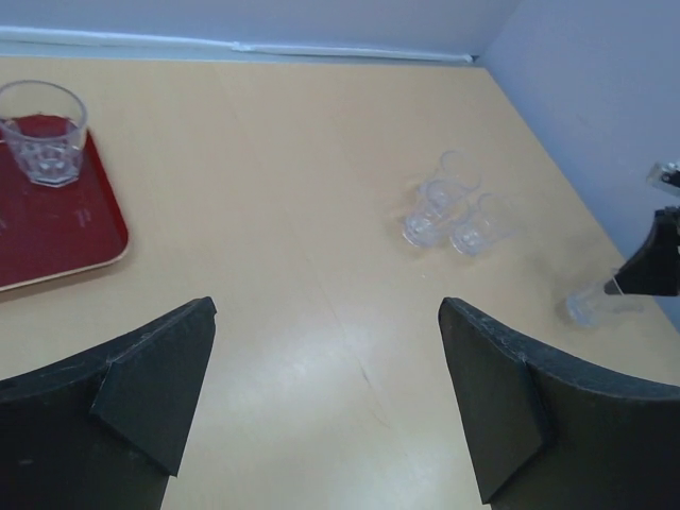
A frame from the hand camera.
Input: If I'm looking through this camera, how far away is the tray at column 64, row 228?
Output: Approximately 0.364 m.
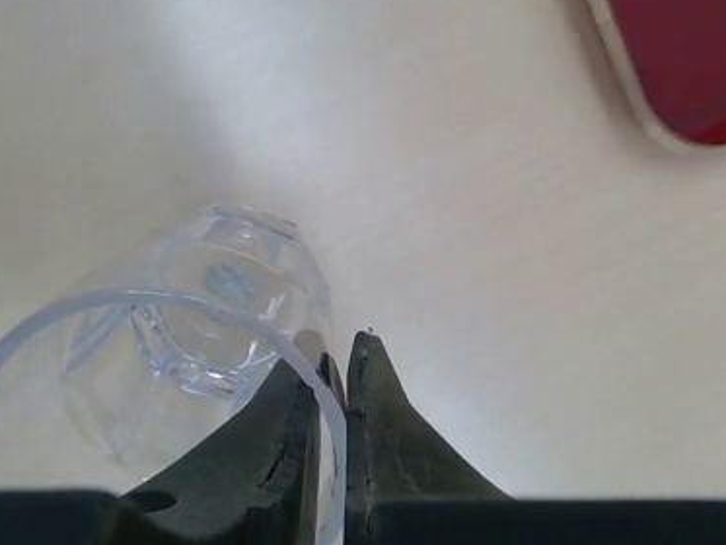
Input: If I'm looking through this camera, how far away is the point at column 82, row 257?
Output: Approximately 0.238 m.
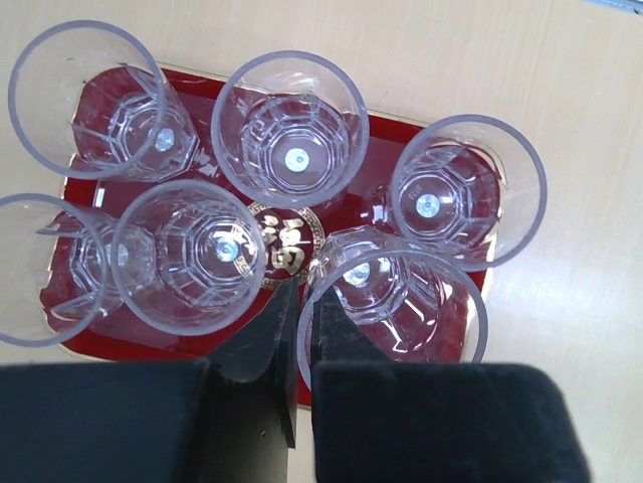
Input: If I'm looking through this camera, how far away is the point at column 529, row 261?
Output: Approximately 0.234 m.
